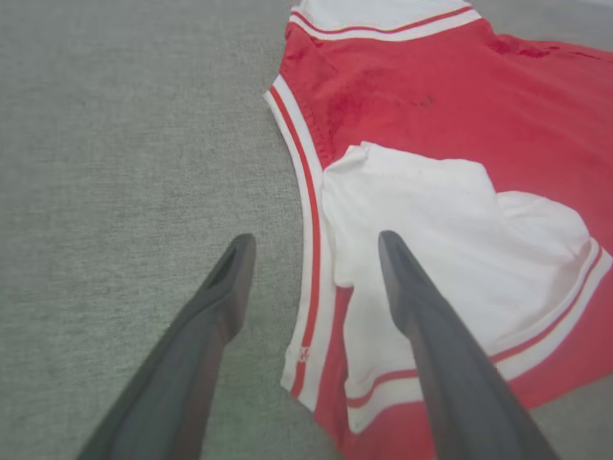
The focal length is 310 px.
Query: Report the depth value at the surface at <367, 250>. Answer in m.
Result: 0.142 m
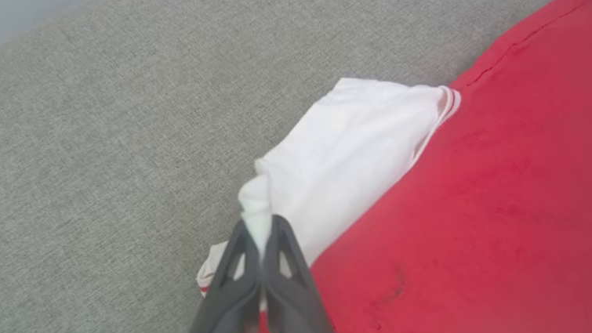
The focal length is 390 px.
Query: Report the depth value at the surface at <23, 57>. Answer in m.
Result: 0.252 m
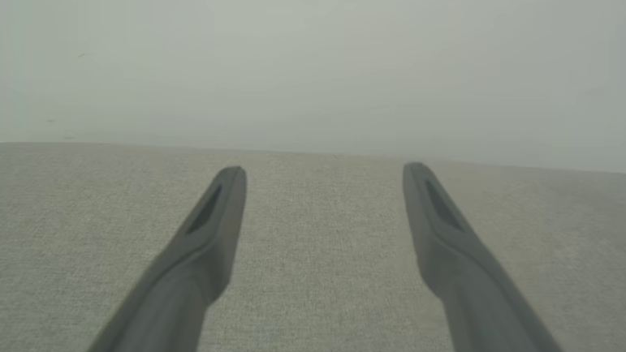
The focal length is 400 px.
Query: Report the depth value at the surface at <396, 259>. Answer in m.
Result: 0.316 m
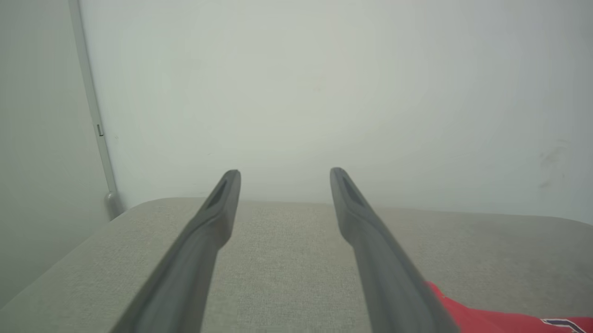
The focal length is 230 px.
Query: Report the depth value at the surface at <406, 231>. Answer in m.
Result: 0.418 m
